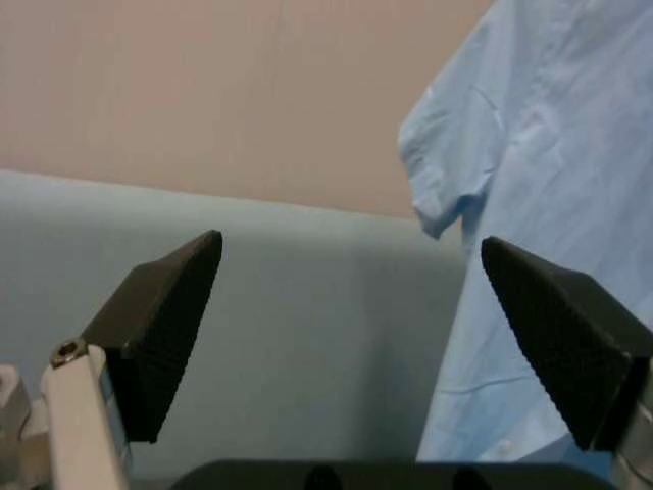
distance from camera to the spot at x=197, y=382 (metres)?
Roughly 0.645 metres from the viewpoint.
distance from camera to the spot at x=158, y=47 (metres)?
Roughly 0.600 metres from the viewpoint.
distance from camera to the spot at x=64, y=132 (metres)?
Roughly 0.604 metres from the viewpoint.
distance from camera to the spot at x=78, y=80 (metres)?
Roughly 0.587 metres from the viewpoint.
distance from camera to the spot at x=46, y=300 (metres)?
Roughly 0.548 metres from the viewpoint.
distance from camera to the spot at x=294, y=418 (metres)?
Roughly 0.708 metres from the viewpoint.
